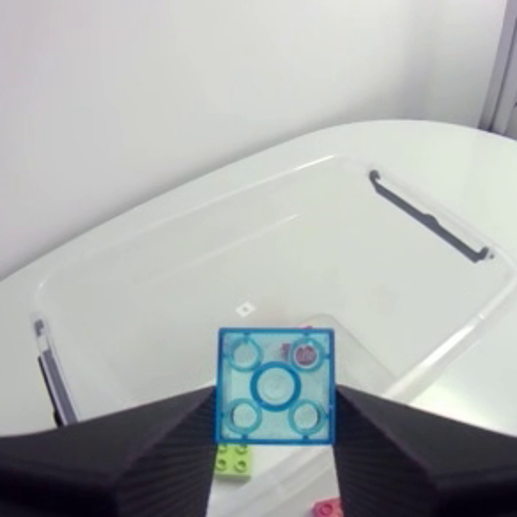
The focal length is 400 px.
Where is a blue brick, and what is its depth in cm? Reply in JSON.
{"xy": [277, 385], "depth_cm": 10.3}
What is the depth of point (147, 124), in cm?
52.0
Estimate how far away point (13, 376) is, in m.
0.375
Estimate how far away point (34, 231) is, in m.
0.488
